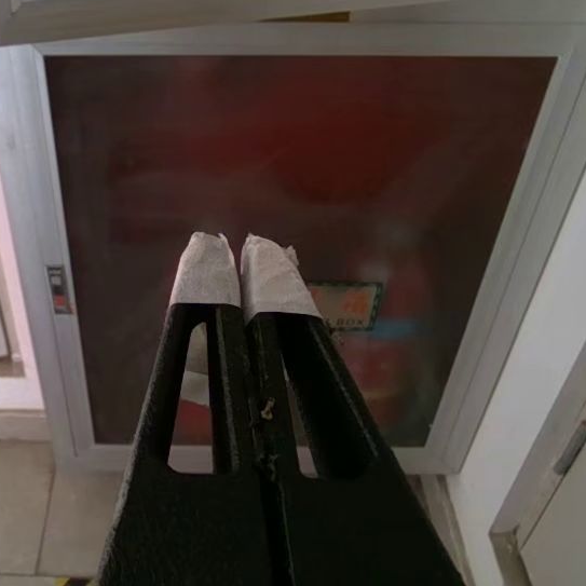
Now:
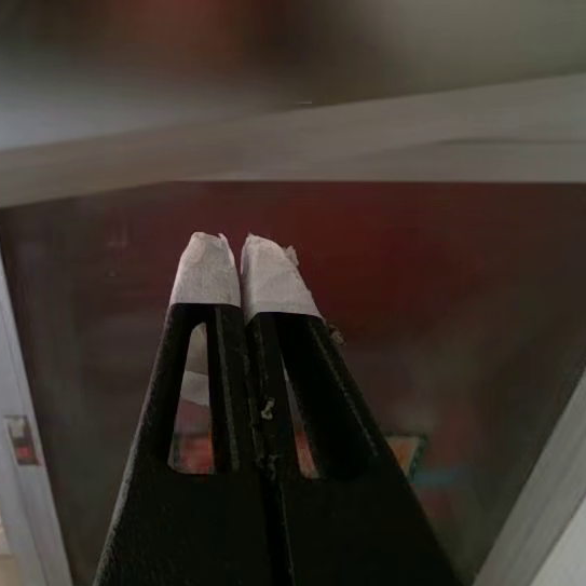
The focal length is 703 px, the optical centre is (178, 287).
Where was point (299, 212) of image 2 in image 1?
[278, 82]
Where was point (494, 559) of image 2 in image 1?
[446, 410]
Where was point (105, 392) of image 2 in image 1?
[127, 244]
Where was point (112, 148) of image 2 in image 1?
[145, 0]
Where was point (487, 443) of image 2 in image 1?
[432, 292]
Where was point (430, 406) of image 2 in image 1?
[384, 257]
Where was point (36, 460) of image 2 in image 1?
[69, 309]
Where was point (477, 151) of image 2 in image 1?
[406, 31]
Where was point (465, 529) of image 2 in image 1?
[420, 380]
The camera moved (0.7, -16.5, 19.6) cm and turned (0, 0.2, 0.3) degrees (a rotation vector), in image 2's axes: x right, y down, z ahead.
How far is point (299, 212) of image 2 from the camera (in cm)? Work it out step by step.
Same point in image 1: (278, 82)
Lens distortion: small
Corrected for the turn = (278, 82) rotated by (0, -0.2, -0.3) degrees = (274, 82)
Shift in y = 82 − 212 = -130 px
Pixels from centre = 82 − 287 = -205 px
Depth = (focal length × move down − pixels from centre × move ahead) ÷ shift = (703 × (-16.5) − (-205) × 19.6) ÷ (-130) = (-11599.5 − (-4018)) ÷ (-130) = -7581.5 ÷ (-130) = 58.3 cm
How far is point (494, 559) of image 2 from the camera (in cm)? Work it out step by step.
Same point in image 1: (446, 410)
Lens distortion: small
Corrected for the turn = (446, 410) rotated by (0, -0.2, -0.3) degrees = (444, 408)
Shift in y = 408 − 559 = -151 px
Pixels from centre = 408 − 287 = 121 px
Depth = (focal length × move down − pixels from centre × move ahead) ÷ shift = (703 × (-16.5) − 121 × 19.6) ÷ (-151) = (-11599.5 − 2371.6) ÷ (-151) = -13971.1 ÷ (-151) = 92.5 cm
